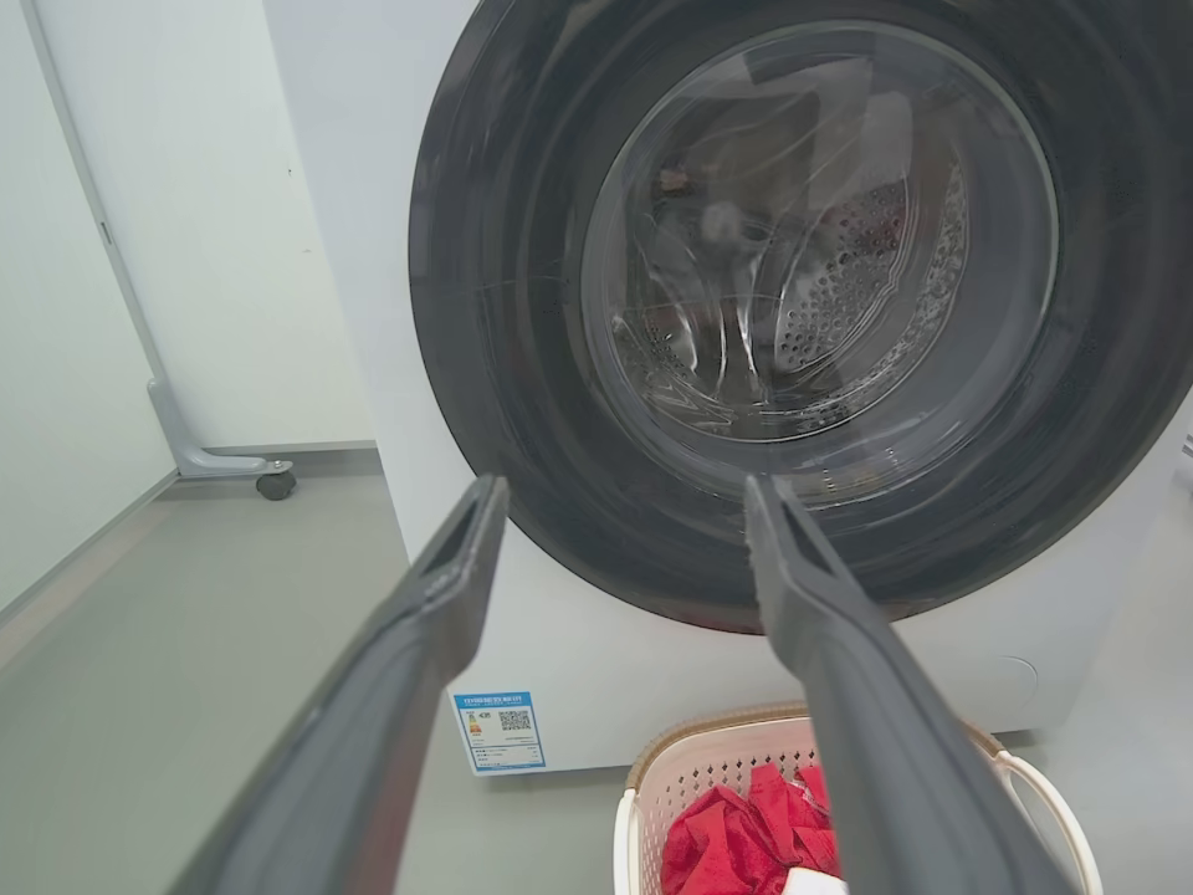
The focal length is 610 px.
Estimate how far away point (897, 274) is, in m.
0.399
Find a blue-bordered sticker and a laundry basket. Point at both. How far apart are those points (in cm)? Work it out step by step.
Blue-bordered sticker: pixel (496, 712), depth: about 54.4 cm
Laundry basket: pixel (711, 753), depth: about 50.0 cm
Gap in the image plane: about 18.7 cm
Depth gap = 54.4 - 50.0 = 4.4 cm
Straight-line distance = sqrt(gap in the image plane^2 + depth gap^2) = sqrt(18.7^2 + 4.4^2) = 19.2 cm
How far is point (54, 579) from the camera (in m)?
0.816
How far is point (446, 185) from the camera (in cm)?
31.4
